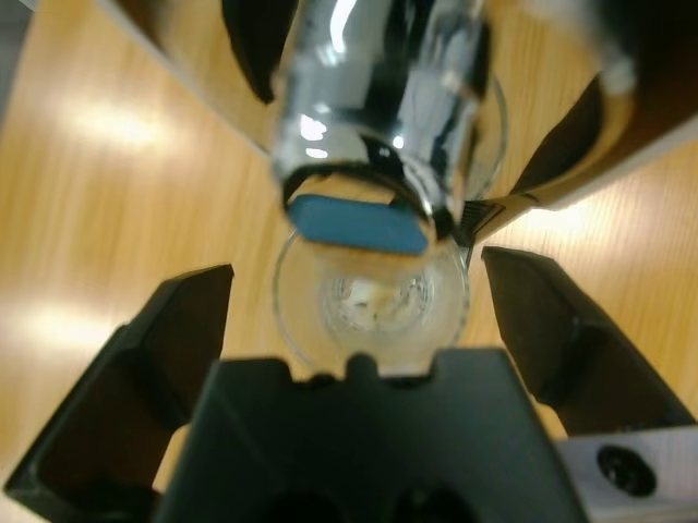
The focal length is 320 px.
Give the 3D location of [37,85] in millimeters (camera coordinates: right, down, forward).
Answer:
(-275, -170, 266)

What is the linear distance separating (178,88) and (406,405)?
297mm

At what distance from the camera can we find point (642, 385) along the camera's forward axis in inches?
2.42

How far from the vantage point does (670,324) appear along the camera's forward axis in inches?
7.79

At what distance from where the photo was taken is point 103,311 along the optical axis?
10.02 inches

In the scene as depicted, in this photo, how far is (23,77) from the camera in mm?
268

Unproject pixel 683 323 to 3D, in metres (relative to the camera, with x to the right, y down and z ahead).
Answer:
(0.204, 0.025, 0.197)

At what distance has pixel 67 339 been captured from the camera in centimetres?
25.9

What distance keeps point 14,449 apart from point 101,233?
0.206 meters

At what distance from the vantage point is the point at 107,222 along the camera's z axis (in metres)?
0.254

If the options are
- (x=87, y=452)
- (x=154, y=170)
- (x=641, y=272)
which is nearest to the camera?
(x=87, y=452)

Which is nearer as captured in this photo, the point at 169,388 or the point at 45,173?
the point at 169,388

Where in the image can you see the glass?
[372, 299]

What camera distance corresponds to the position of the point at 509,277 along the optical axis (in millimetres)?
100

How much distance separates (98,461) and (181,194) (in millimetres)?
226

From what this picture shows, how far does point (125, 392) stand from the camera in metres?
0.070

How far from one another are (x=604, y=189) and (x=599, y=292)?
66 mm

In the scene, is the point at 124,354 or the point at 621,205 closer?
the point at 124,354
